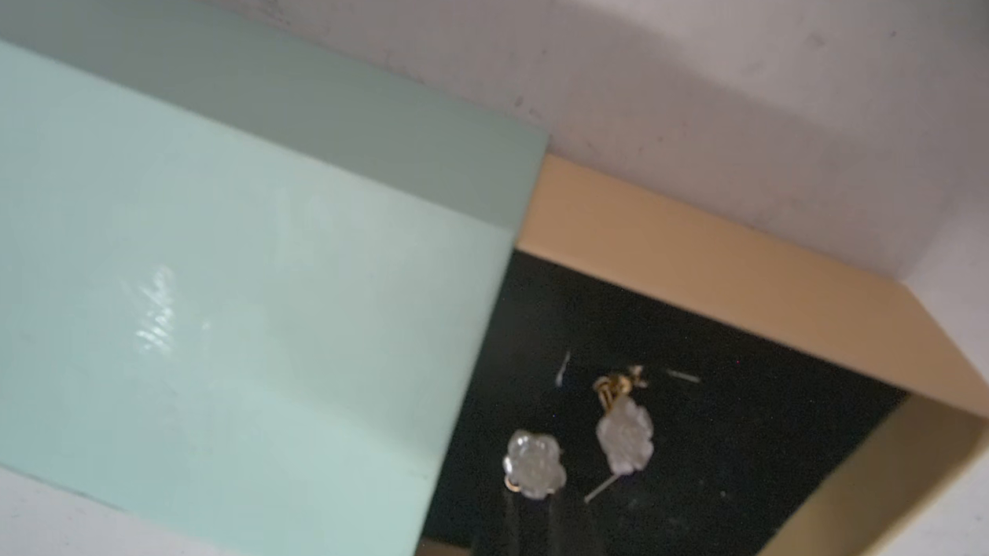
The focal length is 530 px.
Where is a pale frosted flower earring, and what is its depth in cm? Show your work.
Location: (533, 466)
Endpoints: (503, 464), (561, 464)
Size in pixels = 561 - 503 = 58 px
True size ≈ 1.2 cm
Depth = focal length · true size / size in pixels = 530 · 1.2 / 58 = 11.0 cm
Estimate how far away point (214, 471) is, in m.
0.101
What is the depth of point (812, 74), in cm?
8.4
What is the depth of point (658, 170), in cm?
9.5
